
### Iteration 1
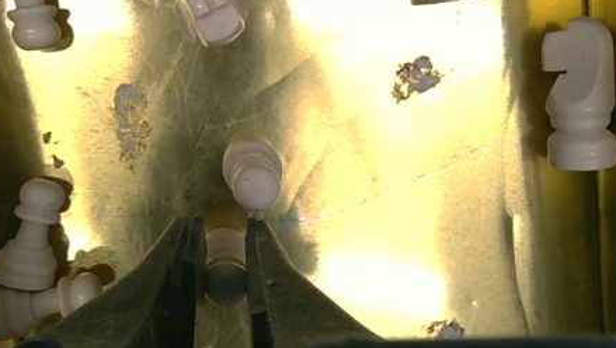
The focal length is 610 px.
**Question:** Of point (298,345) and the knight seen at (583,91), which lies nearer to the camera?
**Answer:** Point (298,345) is in front.

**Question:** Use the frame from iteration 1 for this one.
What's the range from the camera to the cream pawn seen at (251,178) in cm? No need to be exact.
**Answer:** 14 cm.

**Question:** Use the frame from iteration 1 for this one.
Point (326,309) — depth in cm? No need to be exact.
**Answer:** About 9 cm from the camera.


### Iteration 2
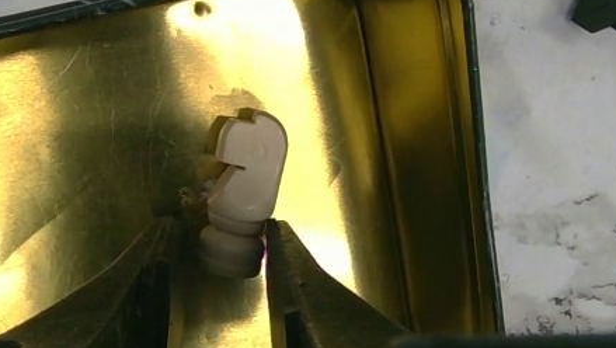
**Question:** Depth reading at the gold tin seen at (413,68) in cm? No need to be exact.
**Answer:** It's roughly 13 cm from the lens.

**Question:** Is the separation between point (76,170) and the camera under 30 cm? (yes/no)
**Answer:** yes

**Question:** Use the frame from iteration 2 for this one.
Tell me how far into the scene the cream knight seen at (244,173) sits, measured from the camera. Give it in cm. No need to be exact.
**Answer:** It's 14 cm away.

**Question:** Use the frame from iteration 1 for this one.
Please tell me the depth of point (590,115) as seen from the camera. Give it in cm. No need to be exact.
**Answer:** The depth is 16 cm.


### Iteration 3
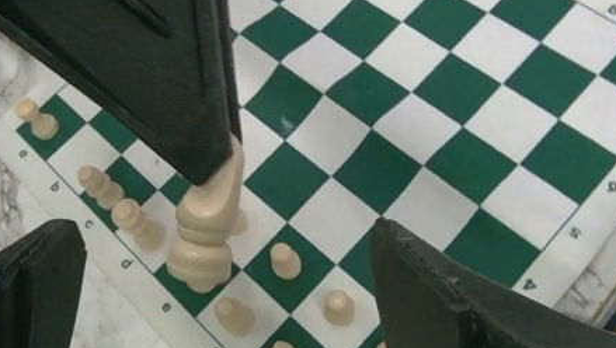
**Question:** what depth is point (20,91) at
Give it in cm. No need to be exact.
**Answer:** It's 41 cm away.

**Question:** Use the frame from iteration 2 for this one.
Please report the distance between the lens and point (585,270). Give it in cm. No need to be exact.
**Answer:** Close to 20 cm.

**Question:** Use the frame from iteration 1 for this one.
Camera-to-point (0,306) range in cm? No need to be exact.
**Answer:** Roughly 15 cm from the viewpoint.


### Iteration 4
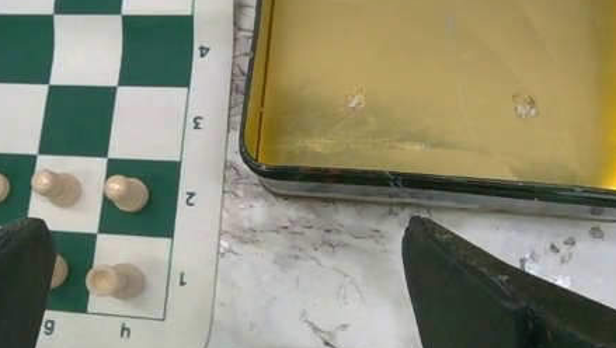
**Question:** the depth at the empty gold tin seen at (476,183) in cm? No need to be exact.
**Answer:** Somewhere near 23 cm.

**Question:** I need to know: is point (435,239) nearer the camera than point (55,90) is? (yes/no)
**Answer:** yes

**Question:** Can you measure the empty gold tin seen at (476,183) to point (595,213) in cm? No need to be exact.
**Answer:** I'd say 7 cm.

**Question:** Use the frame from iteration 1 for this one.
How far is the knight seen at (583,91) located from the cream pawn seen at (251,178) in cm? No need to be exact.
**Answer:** Approximately 9 cm.

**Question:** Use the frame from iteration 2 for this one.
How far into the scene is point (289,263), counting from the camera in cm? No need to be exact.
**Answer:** 11 cm or so.

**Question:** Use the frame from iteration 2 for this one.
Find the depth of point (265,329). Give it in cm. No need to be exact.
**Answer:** It's about 17 cm away.

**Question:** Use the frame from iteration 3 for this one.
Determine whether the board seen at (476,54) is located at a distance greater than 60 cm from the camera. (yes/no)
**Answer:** no

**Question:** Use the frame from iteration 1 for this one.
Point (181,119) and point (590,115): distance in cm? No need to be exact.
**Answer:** Around 10 cm, point to point.

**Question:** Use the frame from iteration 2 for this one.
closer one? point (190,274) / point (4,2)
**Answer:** It's point (4,2).

